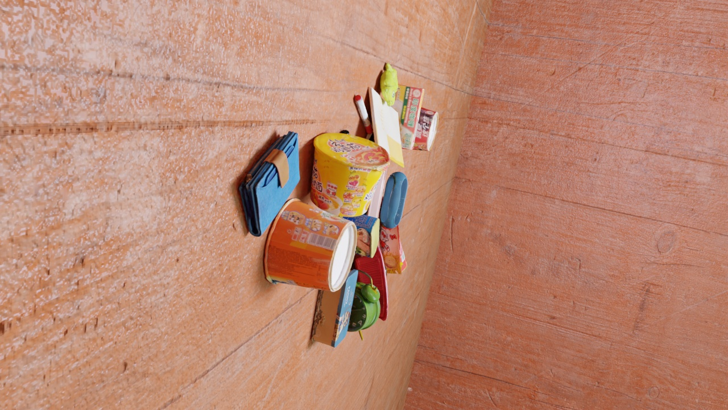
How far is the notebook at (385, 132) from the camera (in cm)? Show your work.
Edges: (369, 87), (403, 167)
Actual size ≈ 20.0 cm
Apparent size = √((403 − 369)² + (167 − 87)²) = 87 px
Focal length ≈ 520 px
Distance = focal length × actual size / apparent size = 520 × 20.0 / 87 = 119.5 cm
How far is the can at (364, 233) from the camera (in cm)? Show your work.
Edges: (362, 214), (362, 256)
Actual size ≈ 9.3 cm
Apparent size = 256 − 214 = 42 px
Distance = focal length × actual size / apparent size = 520 × 9.3 / 42 = 115.1 cm
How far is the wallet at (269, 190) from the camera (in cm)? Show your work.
Edges: (298, 137), (244, 216)
Actual size ≈ 13.8 cm
Apparent size = √((298 − 244)² + (216 − 137)²) = 96 px
Distance = focal length × actual size / apparent size = 520 × 13.8 / 96 = 74.8 cm
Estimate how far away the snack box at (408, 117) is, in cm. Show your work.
Edges: (413, 87), (402, 147)
Actual size ≈ 15.9 cm
Apparent size = √((413 − 402)² + (147 − 87)²) = 61 px
Distance = focal length × actual size / apparent size = 520 × 15.9 / 61 = 135.5 cm
